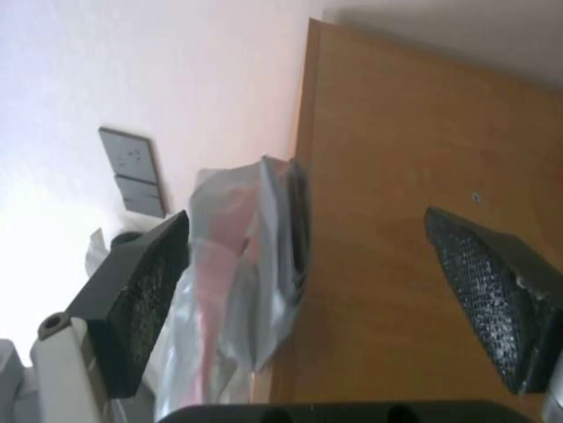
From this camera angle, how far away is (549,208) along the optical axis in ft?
0.830

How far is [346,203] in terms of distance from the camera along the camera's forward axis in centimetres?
21.9

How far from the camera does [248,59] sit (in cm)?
38.0

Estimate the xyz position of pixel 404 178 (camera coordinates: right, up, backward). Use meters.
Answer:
(0.103, 0.020, -0.241)

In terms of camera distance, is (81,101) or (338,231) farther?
(81,101)

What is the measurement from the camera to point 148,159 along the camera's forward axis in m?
0.522

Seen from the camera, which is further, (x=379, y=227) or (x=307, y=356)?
(x=379, y=227)

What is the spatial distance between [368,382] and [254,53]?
0.322 meters

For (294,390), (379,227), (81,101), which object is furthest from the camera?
(81,101)

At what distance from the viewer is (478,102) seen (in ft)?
1.016

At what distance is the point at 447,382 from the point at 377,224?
0.088m

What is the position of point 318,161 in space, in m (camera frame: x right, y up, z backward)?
(0.030, 0.030, -0.234)

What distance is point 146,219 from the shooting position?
649mm

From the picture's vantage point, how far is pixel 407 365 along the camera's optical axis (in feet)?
0.565

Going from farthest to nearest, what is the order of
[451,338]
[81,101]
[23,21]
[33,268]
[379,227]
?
[33,268] → [81,101] → [23,21] → [379,227] → [451,338]

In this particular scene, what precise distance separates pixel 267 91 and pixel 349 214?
0.786 ft

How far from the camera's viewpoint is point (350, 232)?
0.683 ft

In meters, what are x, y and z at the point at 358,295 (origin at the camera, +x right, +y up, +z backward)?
(0.050, -0.042, -0.187)

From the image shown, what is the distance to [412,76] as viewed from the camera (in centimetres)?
31.1

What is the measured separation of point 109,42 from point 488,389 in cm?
50.1

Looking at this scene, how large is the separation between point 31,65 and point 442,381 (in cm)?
61.3

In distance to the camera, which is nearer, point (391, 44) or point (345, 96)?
point (345, 96)

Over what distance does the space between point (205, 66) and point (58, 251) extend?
716 mm
